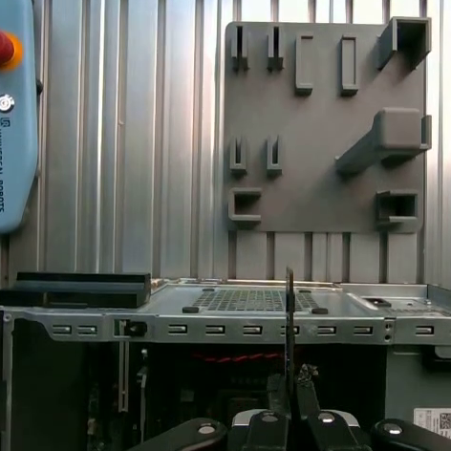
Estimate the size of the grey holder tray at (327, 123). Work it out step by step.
True size ≈ 21.5 cm
Edges: (326, 24), (326, 231)
Apparent size = 231 - 24 = 207 px
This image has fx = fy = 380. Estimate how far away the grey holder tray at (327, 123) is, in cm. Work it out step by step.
Depth = focal length * true size / apparent size = 380 * 21.5 / 207 = 39.5 cm
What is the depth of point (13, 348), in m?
0.23
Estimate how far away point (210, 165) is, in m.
0.39
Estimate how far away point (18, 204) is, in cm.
35.9
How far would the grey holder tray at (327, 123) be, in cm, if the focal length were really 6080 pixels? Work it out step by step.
Depth = focal length * true size / apparent size = 6080 * 21.5 / 207 = 631.5 cm
